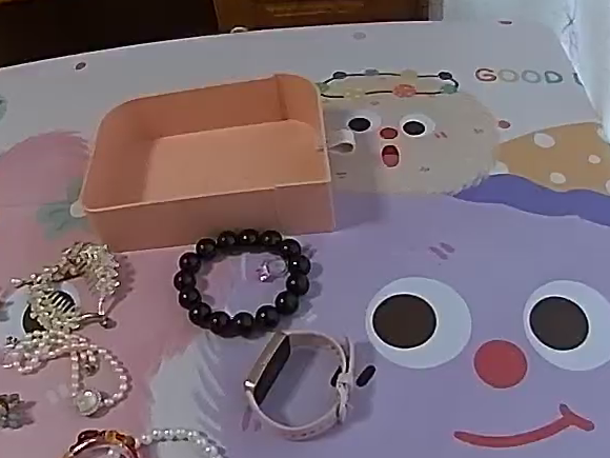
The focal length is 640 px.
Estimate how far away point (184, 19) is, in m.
1.45
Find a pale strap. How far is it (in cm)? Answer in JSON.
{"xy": [309, 384], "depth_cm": 38.1}
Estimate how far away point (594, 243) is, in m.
0.40
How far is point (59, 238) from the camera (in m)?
0.49
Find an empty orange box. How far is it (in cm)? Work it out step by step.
Position in the image: (215, 166)
Opposite edges: (85, 175), (326, 150)
Size in the image = sqrt((326 - 85)**2 + (175 - 150)**2) = 242 px
Real size ~ 18.7 cm
Distance = focal length * real size / size in the image = 640 * 18.7 / 242 = 49.5 cm
